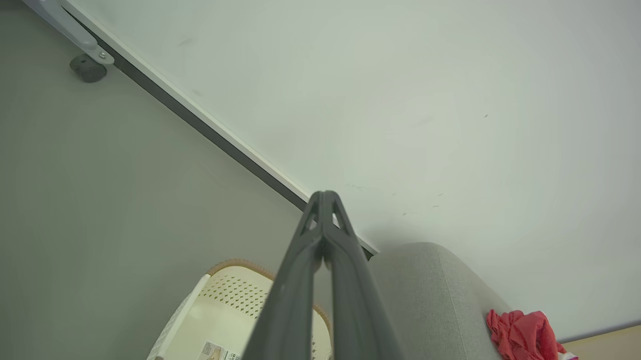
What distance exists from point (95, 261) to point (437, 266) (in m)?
0.73

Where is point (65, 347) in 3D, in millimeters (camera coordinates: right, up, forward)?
(-371, -225, 319)

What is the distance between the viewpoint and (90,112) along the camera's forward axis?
0.51m

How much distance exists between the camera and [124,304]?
396mm

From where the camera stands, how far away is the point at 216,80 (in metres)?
0.60

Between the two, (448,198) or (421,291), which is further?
(448,198)

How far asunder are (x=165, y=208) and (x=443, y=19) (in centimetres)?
71.0

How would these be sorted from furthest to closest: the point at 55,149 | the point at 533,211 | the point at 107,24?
the point at 533,211 > the point at 107,24 > the point at 55,149

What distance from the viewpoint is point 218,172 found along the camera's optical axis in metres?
0.68

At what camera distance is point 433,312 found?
0.54 m

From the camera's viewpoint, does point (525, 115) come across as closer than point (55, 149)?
No

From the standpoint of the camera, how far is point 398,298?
1.999 ft

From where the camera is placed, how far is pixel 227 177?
2.279ft

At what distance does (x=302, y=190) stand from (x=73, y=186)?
21.07 inches

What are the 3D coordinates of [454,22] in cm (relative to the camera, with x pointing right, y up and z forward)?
(26.6, 34.2, 47.1)

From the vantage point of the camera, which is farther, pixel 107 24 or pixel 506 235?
pixel 506 235

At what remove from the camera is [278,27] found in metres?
0.52

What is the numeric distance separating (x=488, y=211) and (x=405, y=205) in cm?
25.2

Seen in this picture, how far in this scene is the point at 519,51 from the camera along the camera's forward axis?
19.04 inches

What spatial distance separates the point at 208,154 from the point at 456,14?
67.8cm

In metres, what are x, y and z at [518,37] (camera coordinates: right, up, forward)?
(0.398, 0.316, 0.468)

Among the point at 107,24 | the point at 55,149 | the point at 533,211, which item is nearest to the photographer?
the point at 55,149

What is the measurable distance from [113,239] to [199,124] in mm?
375
